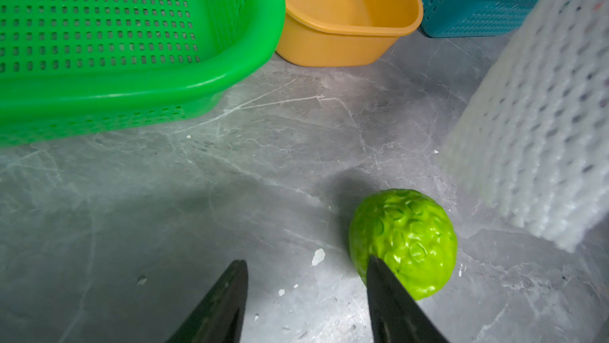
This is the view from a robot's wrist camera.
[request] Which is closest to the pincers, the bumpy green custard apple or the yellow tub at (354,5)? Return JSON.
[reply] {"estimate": "bumpy green custard apple"}
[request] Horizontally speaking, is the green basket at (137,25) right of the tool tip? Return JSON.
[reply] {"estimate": false}
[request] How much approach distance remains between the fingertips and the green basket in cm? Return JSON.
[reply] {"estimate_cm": 15.2}
